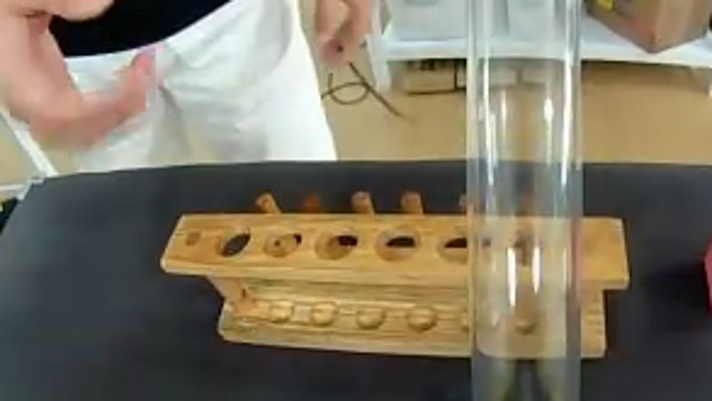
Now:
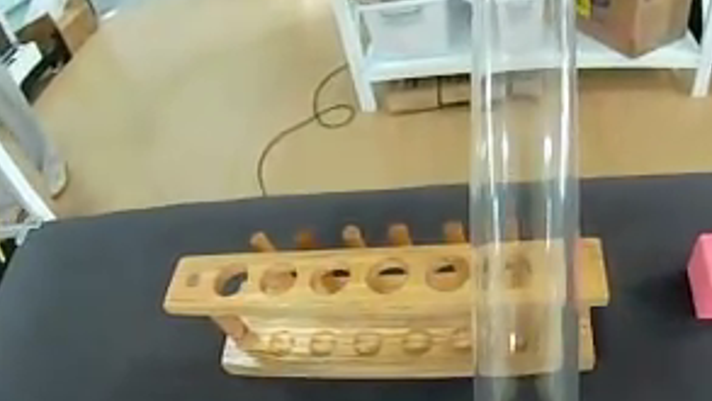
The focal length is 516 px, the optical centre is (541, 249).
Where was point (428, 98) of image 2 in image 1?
[444, 80]
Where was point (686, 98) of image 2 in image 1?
[703, 97]
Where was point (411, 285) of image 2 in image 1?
[421, 256]
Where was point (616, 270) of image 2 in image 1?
[634, 256]
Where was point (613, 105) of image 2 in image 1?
[629, 98]
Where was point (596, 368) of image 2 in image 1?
[606, 356]
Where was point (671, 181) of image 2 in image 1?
[692, 171]
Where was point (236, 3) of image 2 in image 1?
out of view
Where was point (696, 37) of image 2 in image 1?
out of view
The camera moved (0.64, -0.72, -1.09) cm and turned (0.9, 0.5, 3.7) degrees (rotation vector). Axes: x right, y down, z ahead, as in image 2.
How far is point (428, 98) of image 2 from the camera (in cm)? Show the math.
Match in image 1: (444, 80)
Lens distortion: too large to triangulate
Depth ≈ 164.5 cm
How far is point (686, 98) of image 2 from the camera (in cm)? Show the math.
Match in image 1: (703, 97)
Lens distortion: too large to triangulate
Depth ≈ 167.7 cm
